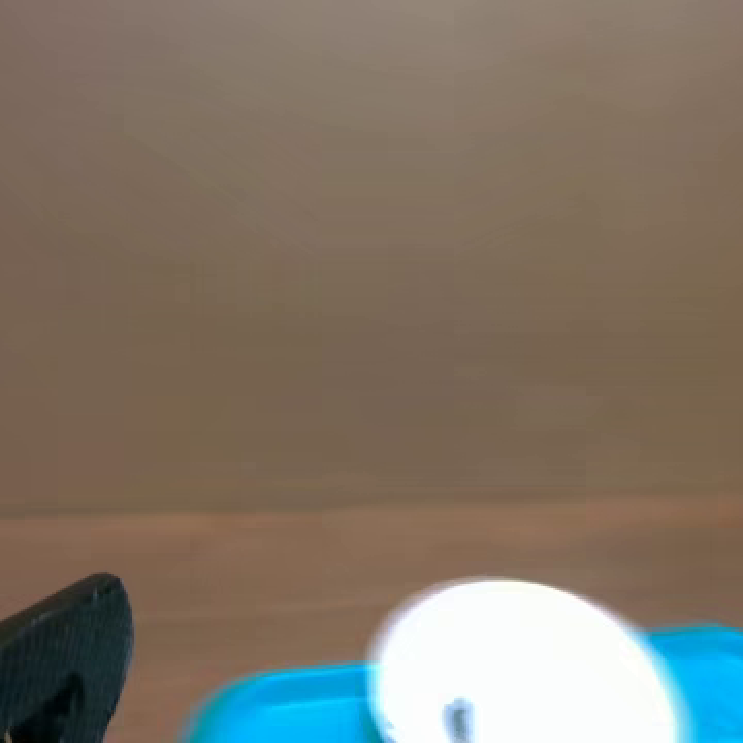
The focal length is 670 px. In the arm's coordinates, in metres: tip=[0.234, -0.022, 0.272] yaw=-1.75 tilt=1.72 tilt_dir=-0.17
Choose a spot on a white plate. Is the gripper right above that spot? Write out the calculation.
White plate: pixel (514, 659)
Where the gripper would land: below the picture
Error right in the picture ≈ 0.068 m
Error up in the picture ≈ 0.302 m
Picture right, in the arm's axes = (cos(yaw), sin(yaw)) = (cos(-1.75), sin(-1.75)) = (-0.178, -0.984)
Picture up, in the arm's axes = (-sin(yaw), cos(yaw)) = (0.984, -0.178)
Move = error right × picture right + error up × picture up = 0.068 × (-0.178, -0.984) + 0.302 × (0.984, -0.178) = (0.285, -0.121) m
Goal = tip + move = (0.234, -0.022) + (0.285, -0.121) = (0.519, -0.143) m
Distance to move = √(0.285² + (-0.121)²) = 0.310 m
Lined up (within 0.02 m)? 0.310 ≥ 0.02, so no
